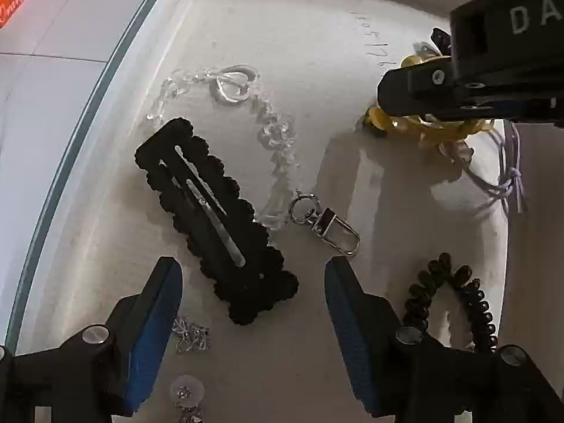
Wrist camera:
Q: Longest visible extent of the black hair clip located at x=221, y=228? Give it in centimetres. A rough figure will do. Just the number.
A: 8
